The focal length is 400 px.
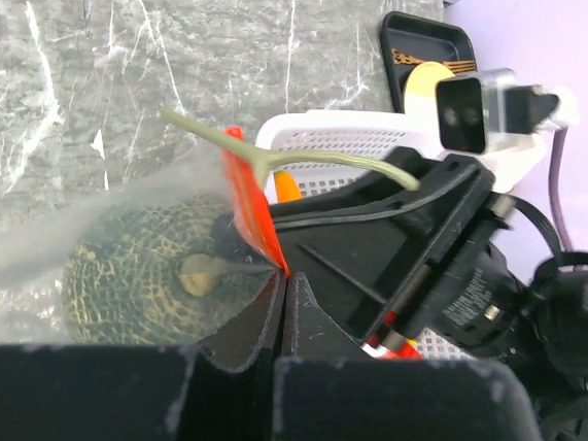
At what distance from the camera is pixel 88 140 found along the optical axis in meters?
0.358

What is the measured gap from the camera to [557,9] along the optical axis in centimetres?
62.1

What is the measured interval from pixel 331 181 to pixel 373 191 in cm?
30.3

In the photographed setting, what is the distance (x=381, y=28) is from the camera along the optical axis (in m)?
0.598

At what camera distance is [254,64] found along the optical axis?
471 mm

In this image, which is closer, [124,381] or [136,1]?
[124,381]

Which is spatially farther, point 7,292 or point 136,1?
point 136,1

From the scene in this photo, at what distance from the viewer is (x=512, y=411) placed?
3.0 cm

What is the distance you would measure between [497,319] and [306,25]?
448mm

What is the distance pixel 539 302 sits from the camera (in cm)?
20.6

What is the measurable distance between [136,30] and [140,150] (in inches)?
4.71

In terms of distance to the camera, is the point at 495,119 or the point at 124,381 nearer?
the point at 124,381

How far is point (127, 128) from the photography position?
37.9cm

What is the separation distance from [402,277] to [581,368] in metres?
0.103

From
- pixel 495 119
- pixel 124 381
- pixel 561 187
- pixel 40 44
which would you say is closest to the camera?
pixel 124 381

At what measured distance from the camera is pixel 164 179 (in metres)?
0.387

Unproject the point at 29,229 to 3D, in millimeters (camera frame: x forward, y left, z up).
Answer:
(325, 211, -7)

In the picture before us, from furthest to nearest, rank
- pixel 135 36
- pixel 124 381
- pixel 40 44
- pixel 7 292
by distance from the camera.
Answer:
1. pixel 135 36
2. pixel 40 44
3. pixel 7 292
4. pixel 124 381

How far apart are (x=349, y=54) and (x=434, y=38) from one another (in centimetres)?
21.9

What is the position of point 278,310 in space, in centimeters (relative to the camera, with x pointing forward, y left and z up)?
(10.3, 0.4, -2.3)

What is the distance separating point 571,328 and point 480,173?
9.0 cm

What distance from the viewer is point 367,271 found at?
18.4 centimetres

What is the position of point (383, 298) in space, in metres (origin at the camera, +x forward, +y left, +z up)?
(0.180, -0.040, -0.035)
